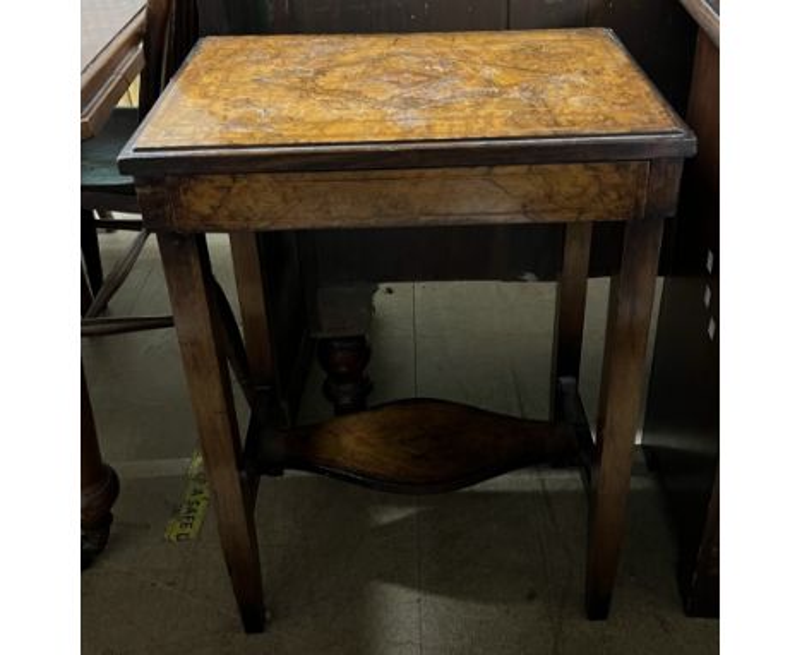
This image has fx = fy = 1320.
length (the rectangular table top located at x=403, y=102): 0.54 m
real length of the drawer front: 0.51 m
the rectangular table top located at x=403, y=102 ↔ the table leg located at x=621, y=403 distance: 0.42 m
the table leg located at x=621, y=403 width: 0.04 m
